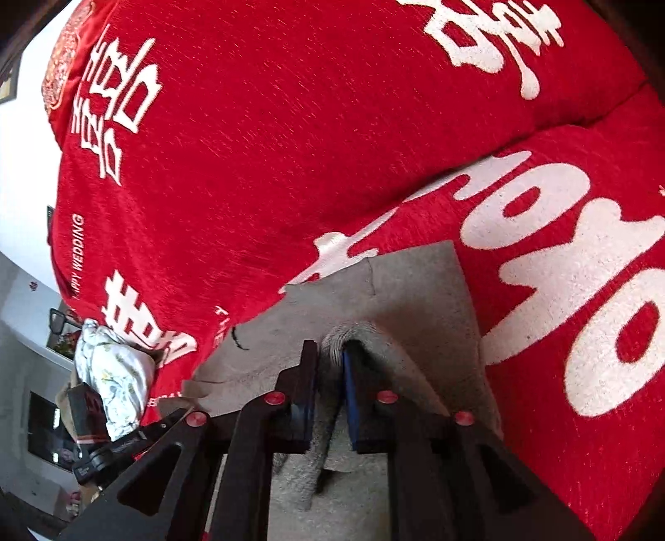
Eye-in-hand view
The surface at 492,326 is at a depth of 130 millimeters.
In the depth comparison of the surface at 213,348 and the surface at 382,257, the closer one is the surface at 382,257.
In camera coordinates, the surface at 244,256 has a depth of 305 millimeters.
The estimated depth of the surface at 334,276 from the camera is 244 millimeters.
